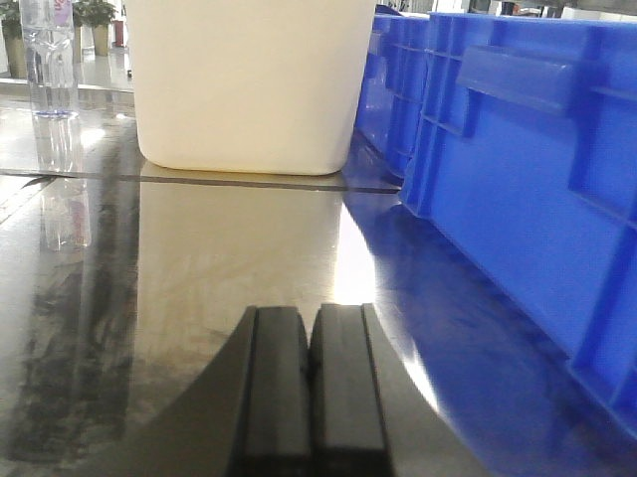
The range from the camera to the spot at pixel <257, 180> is 49 cm.
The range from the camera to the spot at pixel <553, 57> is 25 cm.
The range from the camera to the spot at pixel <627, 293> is 22 cm.
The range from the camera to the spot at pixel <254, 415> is 8 cm.
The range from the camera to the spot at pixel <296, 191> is 47 cm.
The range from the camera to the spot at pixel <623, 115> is 22 cm.
